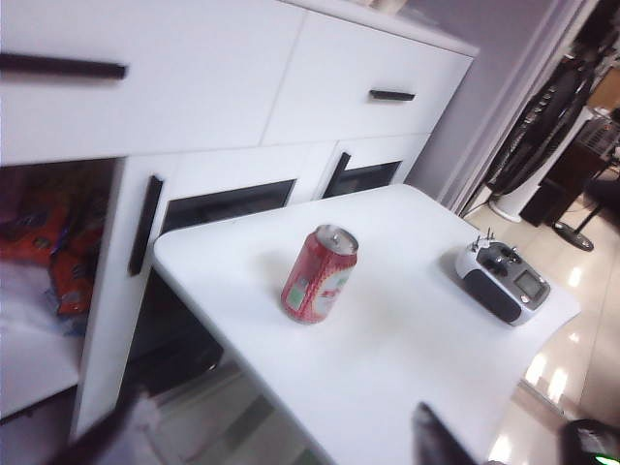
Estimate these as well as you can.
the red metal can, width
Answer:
Around 6.2 cm.
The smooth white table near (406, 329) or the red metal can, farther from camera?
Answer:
The smooth white table.
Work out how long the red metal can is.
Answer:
Around 12.4 cm.
